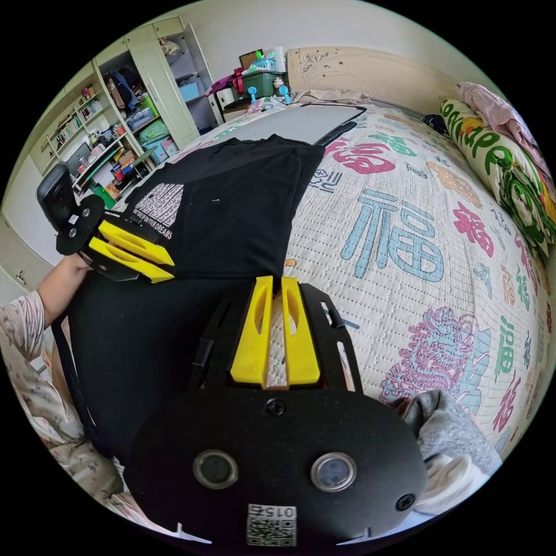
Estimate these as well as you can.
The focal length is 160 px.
Depth-wise, of the spot at pixel <275, 185> and the spot at pixel <150, 396>, the nearer is the spot at pixel <150, 396>.
The depth of the spot at pixel <333, 253> is three hundred forty-nine millimetres.
The spot at pixel <182, 359> has a depth from the camera of two hundred ninety-seven millimetres.
The spot at pixel <408, 308> and the spot at pixel <333, 253> are two hundred three millimetres apart.
The distance separating the spot at pixel <150, 396> and the spot at pixel <182, 359> is roughly one hundred fifty-three millimetres.
